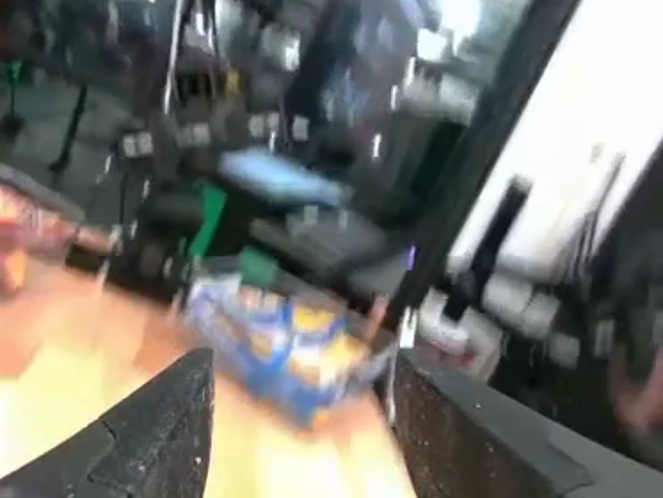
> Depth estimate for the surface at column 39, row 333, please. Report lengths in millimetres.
Close to 583 mm.
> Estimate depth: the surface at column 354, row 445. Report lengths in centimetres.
69.9 cm or so.
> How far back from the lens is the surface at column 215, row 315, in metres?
0.706 m, roughly.
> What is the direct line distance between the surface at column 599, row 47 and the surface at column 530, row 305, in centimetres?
That's roughly 147.8 cm.
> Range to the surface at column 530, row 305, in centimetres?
It's about 352.6 cm away.
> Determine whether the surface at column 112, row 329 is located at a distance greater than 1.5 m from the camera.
nope
